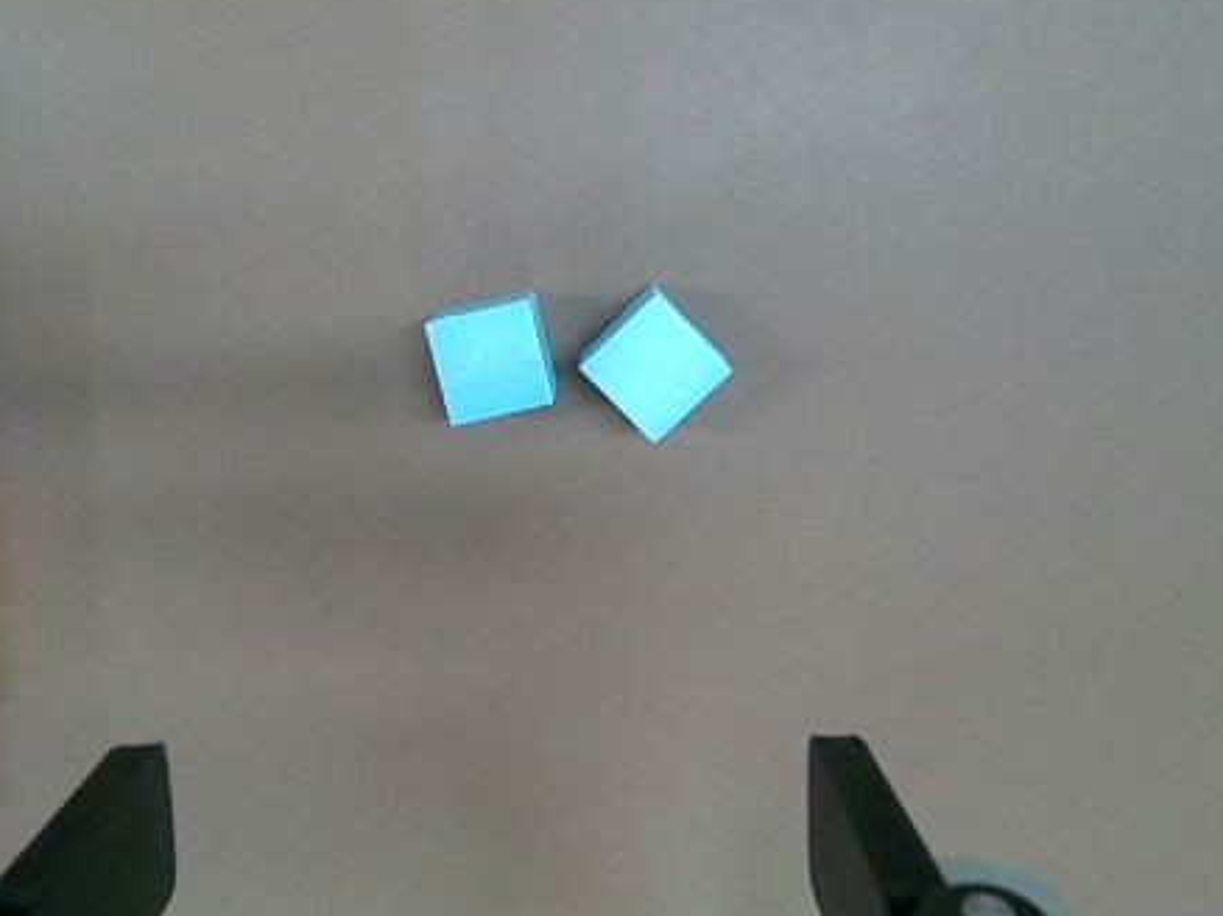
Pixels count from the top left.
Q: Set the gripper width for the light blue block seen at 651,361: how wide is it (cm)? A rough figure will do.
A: roughly 6 cm
